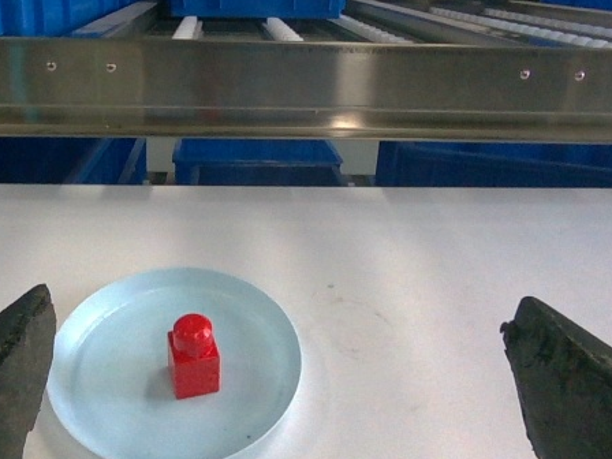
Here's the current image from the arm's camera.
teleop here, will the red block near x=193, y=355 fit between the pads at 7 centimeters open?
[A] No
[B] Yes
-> [B]
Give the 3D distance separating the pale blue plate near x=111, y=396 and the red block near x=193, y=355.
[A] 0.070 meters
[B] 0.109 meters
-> [A]
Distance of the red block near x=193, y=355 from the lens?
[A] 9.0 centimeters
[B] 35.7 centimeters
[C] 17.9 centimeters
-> [B]
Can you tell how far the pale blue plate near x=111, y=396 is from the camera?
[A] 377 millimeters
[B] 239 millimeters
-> [A]
